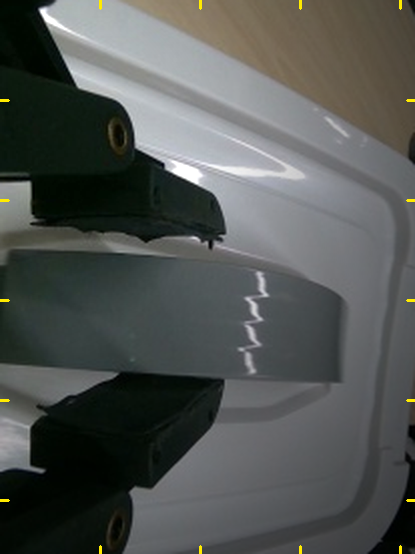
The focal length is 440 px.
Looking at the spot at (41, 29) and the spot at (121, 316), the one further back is the spot at (121, 316).
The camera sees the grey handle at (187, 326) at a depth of 9.6 cm.
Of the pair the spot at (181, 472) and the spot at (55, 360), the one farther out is the spot at (181, 472).
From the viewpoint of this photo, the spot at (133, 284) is 9.4 cm away.
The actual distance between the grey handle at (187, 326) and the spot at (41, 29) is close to 6.1 cm.
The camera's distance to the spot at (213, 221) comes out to 10.5 cm.
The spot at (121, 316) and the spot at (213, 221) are 3.1 cm apart.
